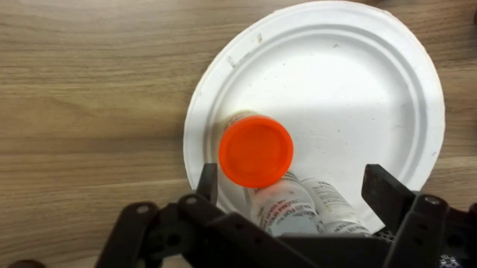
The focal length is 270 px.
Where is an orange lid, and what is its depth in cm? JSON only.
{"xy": [255, 148], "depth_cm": 18.0}
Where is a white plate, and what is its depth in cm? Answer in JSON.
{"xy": [327, 67], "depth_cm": 22.4}
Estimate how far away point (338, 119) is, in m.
0.24
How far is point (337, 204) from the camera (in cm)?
20.7
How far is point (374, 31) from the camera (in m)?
0.20
